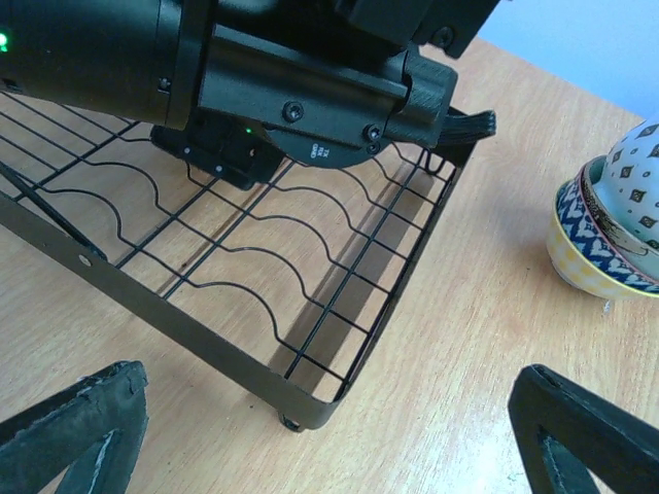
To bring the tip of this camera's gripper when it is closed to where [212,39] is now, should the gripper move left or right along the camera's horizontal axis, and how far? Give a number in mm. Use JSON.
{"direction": "left", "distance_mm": 30}

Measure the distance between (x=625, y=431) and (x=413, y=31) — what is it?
3.60 inches

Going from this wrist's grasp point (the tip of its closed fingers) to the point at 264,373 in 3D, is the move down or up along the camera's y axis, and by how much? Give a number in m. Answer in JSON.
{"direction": "down", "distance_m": 0.028}

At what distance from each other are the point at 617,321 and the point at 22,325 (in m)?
0.447

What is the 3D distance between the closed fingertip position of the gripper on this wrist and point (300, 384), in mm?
174

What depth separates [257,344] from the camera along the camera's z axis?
26.9cm

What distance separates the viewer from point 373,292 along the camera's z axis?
0.309 m

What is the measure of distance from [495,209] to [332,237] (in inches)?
6.86

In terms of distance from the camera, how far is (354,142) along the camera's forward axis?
13.3cm

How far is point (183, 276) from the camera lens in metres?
0.283

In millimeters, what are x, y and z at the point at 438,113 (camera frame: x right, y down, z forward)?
(40, -47, 144)

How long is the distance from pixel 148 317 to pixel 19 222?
9.6cm

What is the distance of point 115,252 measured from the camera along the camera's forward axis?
28.6 centimetres

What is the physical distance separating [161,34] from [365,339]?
0.754 ft

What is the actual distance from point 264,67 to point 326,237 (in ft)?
0.736

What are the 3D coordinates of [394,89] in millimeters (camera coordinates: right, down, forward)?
(22, -49, 126)

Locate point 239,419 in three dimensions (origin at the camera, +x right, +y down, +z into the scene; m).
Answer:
(-0.052, 0.105, 0.240)

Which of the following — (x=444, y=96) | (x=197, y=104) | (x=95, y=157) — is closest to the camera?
(x=197, y=104)

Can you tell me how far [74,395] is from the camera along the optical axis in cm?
7.2

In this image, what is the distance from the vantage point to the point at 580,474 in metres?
0.078

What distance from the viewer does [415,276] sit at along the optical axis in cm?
32.7

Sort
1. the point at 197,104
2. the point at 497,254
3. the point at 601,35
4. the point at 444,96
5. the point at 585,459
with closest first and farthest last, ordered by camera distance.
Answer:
the point at 585,459
the point at 197,104
the point at 444,96
the point at 497,254
the point at 601,35

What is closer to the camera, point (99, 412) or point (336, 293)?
point (99, 412)

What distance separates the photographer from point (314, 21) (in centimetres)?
11.4

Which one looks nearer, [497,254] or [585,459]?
[585,459]

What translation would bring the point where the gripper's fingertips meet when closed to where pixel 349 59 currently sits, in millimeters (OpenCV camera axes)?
(6, -90, 27)

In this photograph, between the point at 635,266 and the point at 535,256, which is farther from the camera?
the point at 535,256
